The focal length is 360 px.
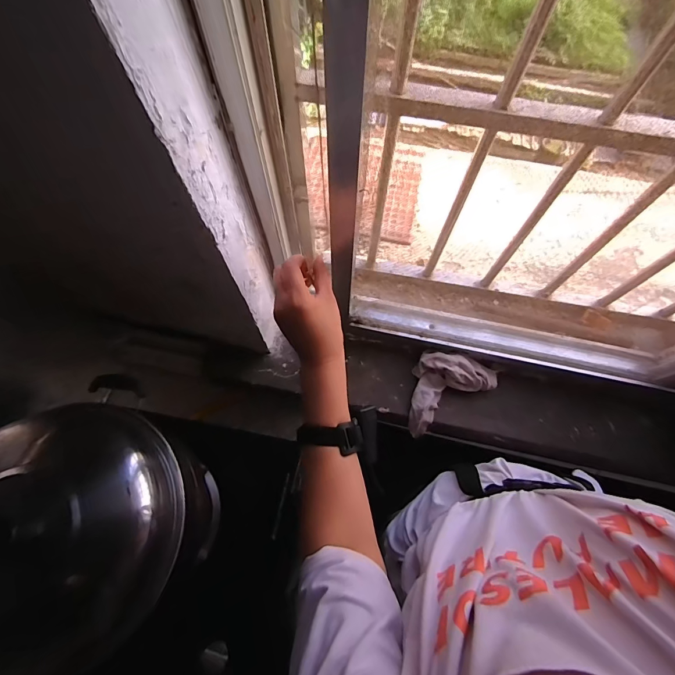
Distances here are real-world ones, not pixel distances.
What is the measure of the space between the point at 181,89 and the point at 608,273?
853 millimetres

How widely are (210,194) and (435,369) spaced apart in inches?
18.55

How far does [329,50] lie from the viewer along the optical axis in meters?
0.236

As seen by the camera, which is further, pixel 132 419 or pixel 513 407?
pixel 513 407

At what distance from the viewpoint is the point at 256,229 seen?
46.0 cm

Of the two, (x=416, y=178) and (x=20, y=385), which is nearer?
(x=20, y=385)

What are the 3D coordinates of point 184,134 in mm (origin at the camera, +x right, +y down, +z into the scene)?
(-117, -157, 273)

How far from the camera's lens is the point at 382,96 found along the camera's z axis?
408 mm

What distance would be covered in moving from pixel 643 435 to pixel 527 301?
0.311 m

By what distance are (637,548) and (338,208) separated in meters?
0.359

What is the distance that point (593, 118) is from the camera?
37.7 cm

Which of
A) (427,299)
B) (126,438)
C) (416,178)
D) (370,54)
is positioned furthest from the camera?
(416,178)

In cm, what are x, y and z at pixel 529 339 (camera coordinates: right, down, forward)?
(36.2, 0.2, 66.2)

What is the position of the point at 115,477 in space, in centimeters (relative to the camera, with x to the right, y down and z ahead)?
(-24.6, 15.5, 41.3)

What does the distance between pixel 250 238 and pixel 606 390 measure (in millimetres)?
675

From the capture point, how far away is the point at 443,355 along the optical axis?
2.093ft

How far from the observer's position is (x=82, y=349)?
74.1 centimetres

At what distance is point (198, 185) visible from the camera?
1.019ft

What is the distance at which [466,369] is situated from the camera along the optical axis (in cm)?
63.5

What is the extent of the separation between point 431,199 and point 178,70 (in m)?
0.663

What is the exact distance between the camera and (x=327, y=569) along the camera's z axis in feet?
1.144

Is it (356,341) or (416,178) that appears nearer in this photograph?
(356,341)

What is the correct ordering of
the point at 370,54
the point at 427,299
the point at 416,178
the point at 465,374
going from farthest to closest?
1. the point at 416,178
2. the point at 427,299
3. the point at 465,374
4. the point at 370,54
